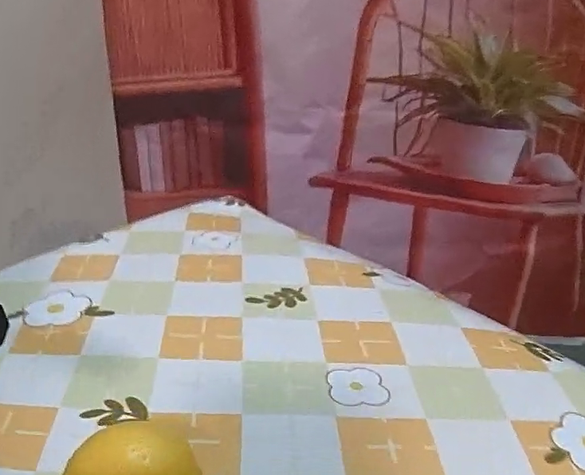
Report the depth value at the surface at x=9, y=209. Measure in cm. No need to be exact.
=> ~115 centimetres
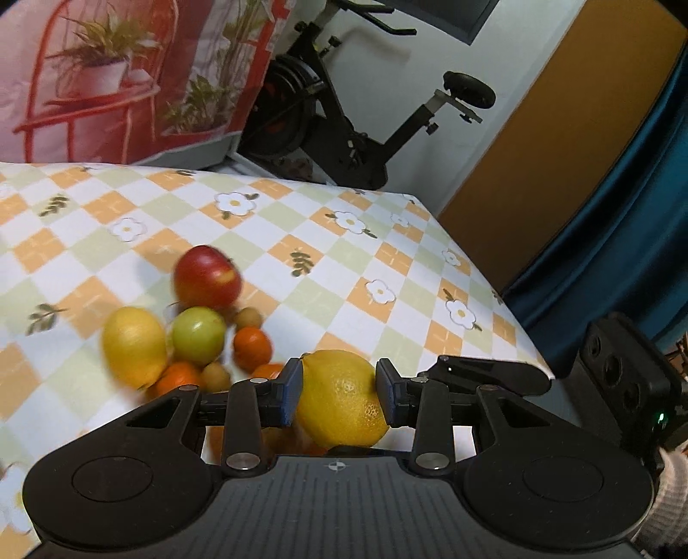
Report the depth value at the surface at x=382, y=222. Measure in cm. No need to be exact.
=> ~53 centimetres
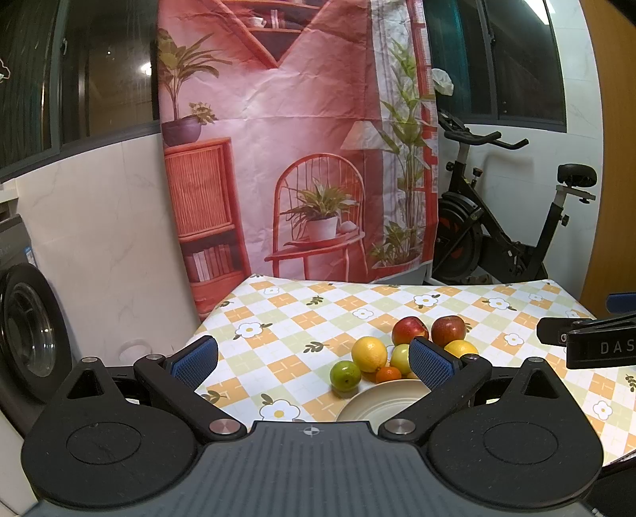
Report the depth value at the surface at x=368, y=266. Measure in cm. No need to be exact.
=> ~132 centimetres
